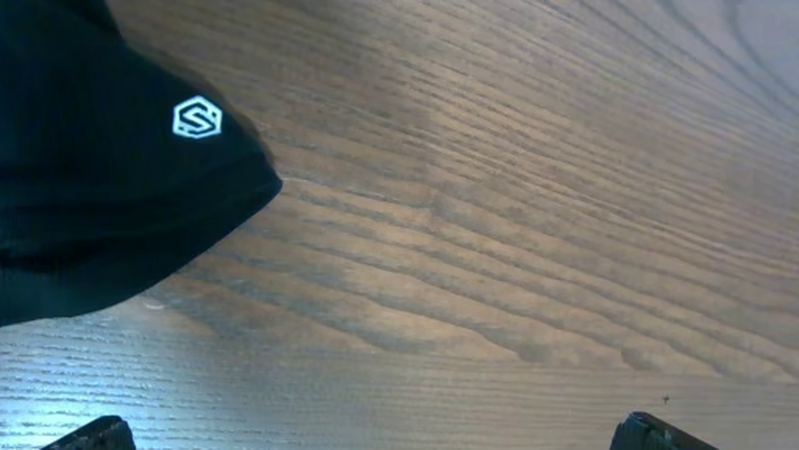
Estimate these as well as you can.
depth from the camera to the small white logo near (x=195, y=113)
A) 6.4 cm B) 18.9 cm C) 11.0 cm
B
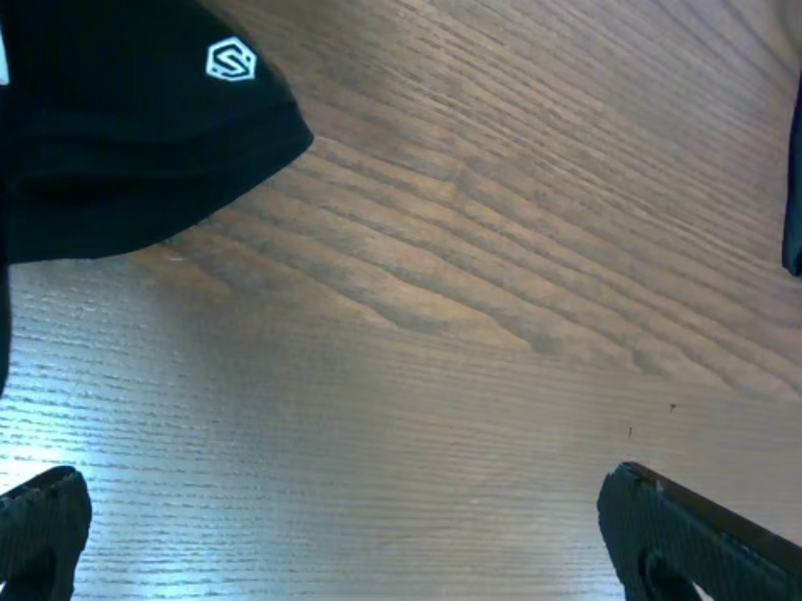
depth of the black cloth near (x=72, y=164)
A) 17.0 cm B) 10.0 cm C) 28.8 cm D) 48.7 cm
A
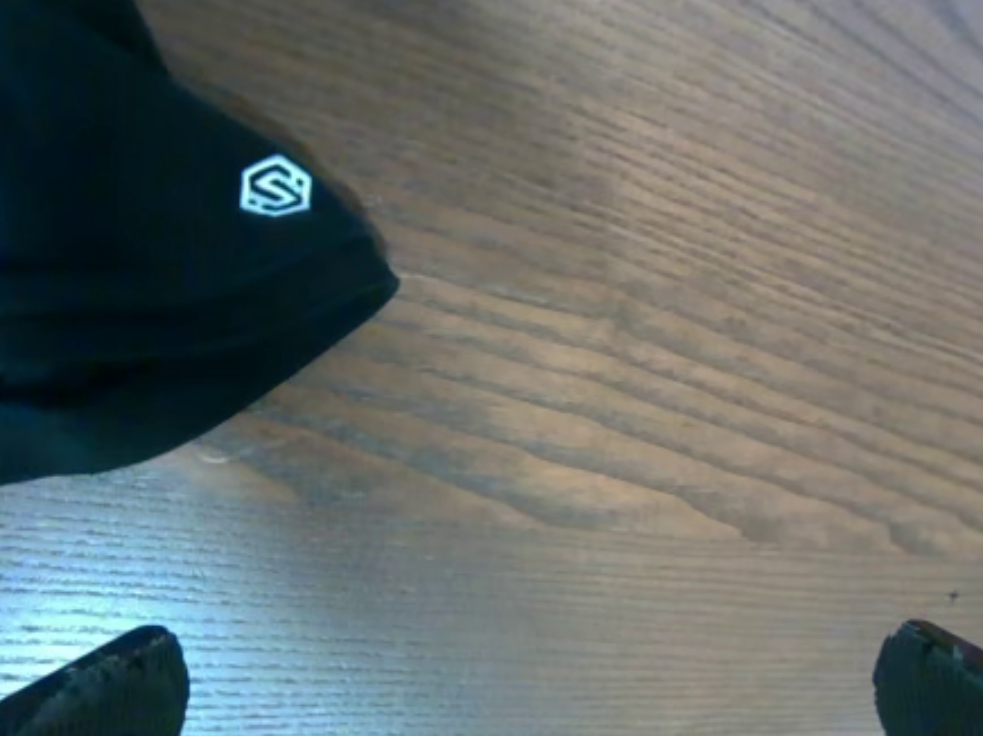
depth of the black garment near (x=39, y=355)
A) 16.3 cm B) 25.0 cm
A
